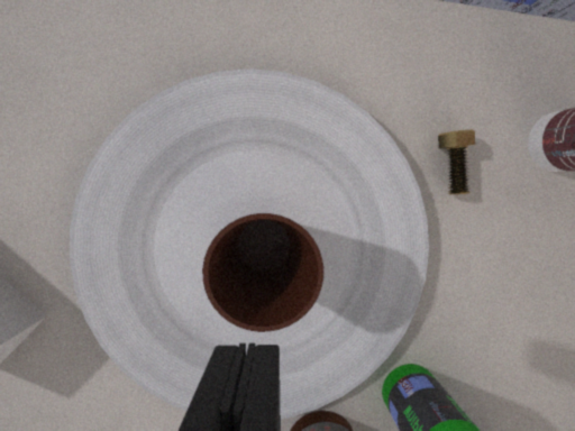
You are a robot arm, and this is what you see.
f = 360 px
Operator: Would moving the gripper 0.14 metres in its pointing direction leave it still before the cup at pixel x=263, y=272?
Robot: Yep.
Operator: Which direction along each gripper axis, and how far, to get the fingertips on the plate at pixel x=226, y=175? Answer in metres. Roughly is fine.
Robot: left 0.03, then up 0.06, then forward 0.19
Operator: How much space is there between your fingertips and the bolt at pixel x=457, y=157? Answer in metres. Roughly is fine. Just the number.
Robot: 0.24
